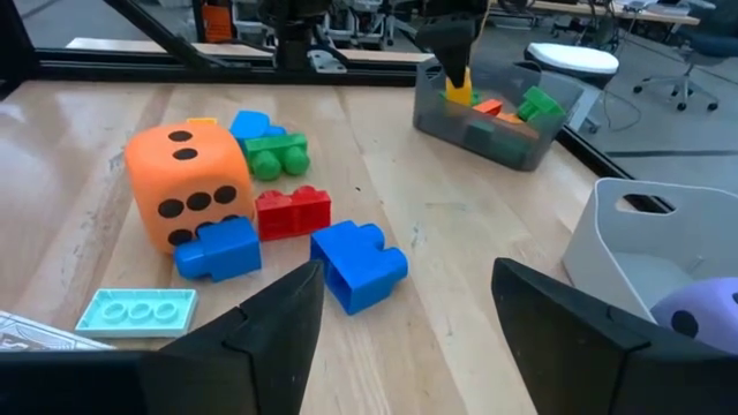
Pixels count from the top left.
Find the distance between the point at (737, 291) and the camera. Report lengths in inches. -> About 8.9 in
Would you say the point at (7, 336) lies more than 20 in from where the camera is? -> Nope
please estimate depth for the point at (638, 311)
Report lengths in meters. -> About 0.244 m
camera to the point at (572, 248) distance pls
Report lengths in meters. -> About 0.328 m
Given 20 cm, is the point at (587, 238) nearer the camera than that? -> Nope
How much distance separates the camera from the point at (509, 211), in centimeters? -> About 39.9 cm
